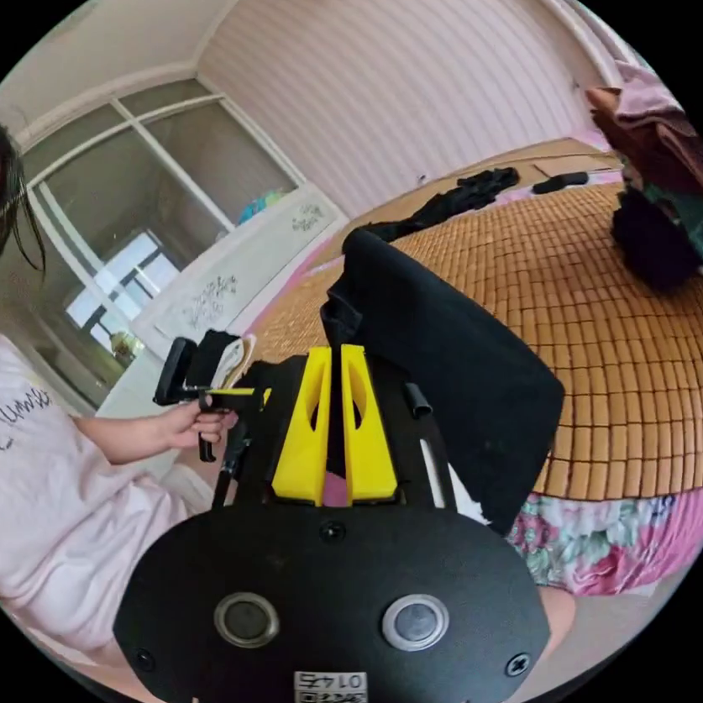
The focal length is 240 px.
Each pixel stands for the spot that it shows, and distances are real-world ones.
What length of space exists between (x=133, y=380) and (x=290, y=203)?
6.040 ft

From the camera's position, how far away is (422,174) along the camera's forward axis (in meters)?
1.608

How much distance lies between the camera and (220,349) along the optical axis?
0.966 metres

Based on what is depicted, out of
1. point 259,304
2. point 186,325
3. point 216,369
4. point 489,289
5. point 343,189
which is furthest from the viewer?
point 343,189

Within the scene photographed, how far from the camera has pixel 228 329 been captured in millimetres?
1421

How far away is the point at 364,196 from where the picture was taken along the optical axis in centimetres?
196.9

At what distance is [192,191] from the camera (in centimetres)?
129.5

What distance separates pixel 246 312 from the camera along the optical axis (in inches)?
59.32

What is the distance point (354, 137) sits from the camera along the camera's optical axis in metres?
1.551

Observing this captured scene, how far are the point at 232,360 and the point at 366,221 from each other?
1450 mm

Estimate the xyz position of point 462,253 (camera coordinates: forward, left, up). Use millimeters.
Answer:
(634, -336, 291)

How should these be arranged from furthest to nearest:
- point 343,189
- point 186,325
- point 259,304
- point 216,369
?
point 343,189, point 259,304, point 186,325, point 216,369

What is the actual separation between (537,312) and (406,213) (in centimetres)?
114.3

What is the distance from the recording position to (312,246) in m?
1.883

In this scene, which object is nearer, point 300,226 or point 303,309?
point 303,309

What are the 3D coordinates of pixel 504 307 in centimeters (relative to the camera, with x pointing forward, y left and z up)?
(41.3, -30.5, 8.5)

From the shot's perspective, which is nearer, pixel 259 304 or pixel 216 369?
pixel 216 369

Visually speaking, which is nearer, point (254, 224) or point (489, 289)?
point (489, 289)

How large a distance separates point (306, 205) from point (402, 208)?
0.982m

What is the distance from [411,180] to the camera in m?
1.688

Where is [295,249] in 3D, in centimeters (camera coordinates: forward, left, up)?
(177.9, 45.0, 83.2)

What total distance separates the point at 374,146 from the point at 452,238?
5.217 ft

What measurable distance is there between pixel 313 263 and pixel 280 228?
454 millimetres
